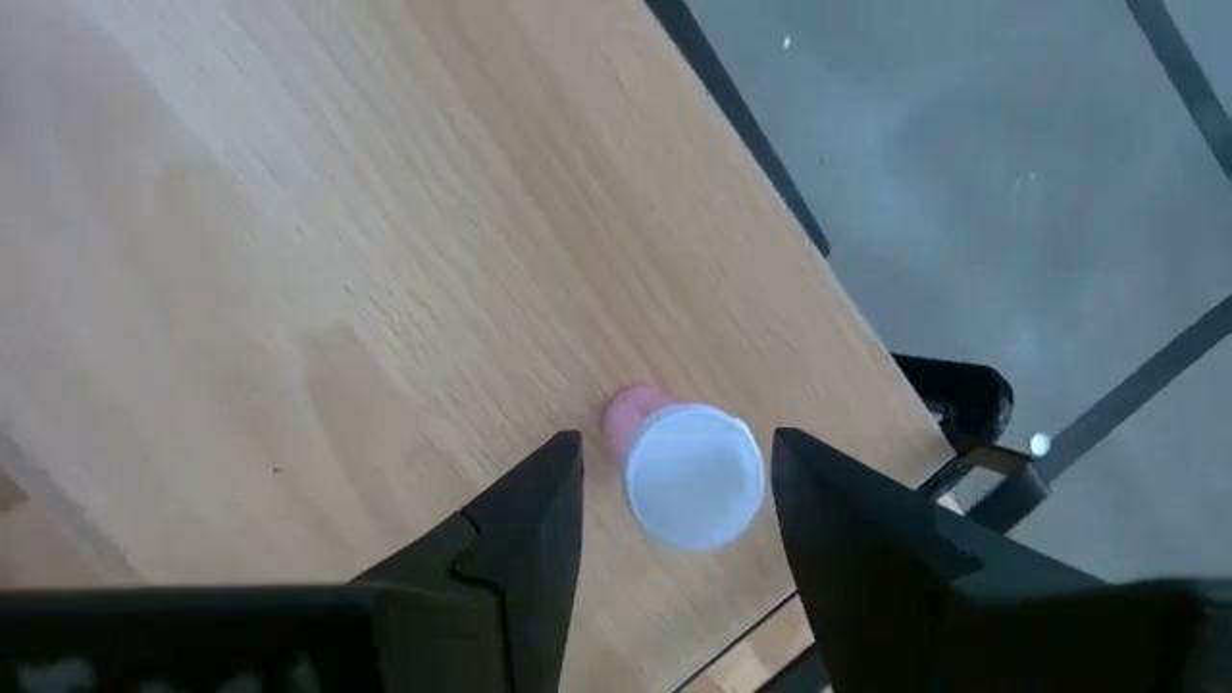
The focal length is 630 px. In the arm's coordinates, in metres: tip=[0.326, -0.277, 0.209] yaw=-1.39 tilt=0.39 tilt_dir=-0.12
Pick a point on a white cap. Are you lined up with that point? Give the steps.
White cap: pixel (695, 470)
Going straight down, the gripper lands at: (680, 446)
Gap right in the picture ≈ 0.003 m
Gap up in the picture ≈ -0.005 m
Picture right, in the arm's axes = (cos(yaw), sin(yaw)) = (cos(-1.39), sin(-1.39)) = (0.180, -0.984)
Picture up, in the arm's axes = (-sin(yaw), cos(yaw)) = (0.984, 0.180)
Move = gap right · picture right + gap up · picture up = 0.003 · (0.180, -0.984) + (-0.005) · (0.984, 0.180) = (-0.004, -0.004) m
New position = tip + move = (0.326, -0.277) + (-0.004, -0.004) = (0.322, -0.281) m
Length of the move = √((-0.004)² + (-0.004)²) = 0.006 m
Lined up (within 0.02 m)? 0.006 < 0.02, so yes
